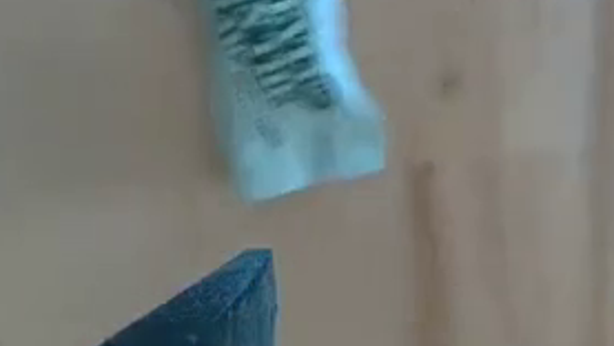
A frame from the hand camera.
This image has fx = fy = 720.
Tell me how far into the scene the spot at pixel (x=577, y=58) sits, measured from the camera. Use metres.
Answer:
Roughly 0.16 metres.
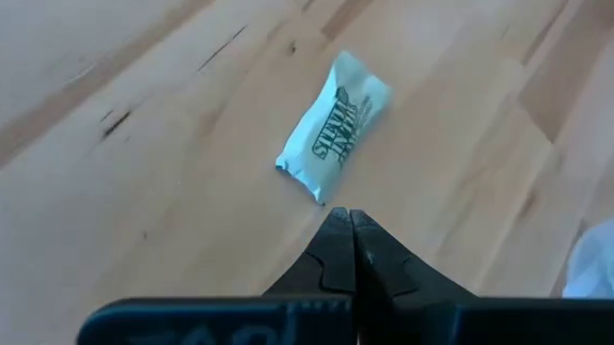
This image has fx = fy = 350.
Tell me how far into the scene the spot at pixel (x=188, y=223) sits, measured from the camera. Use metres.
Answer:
Roughly 0.12 metres.
